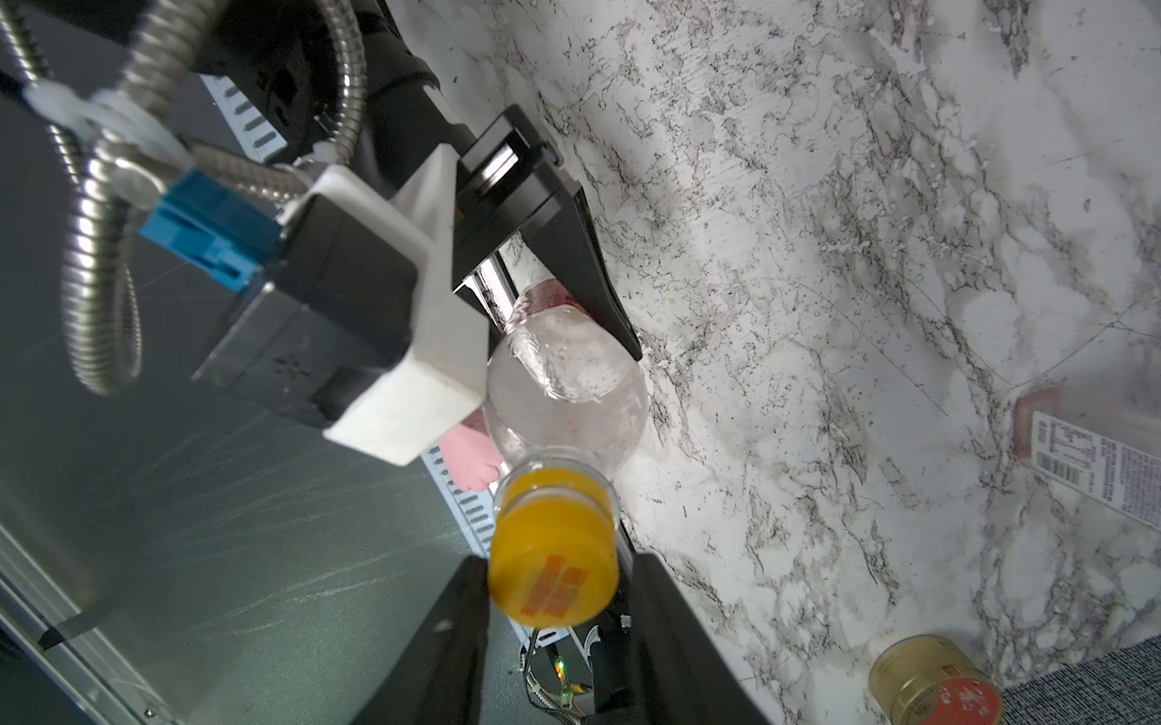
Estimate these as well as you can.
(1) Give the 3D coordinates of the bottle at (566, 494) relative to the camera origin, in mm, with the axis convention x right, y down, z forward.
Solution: (0, 28, 86)
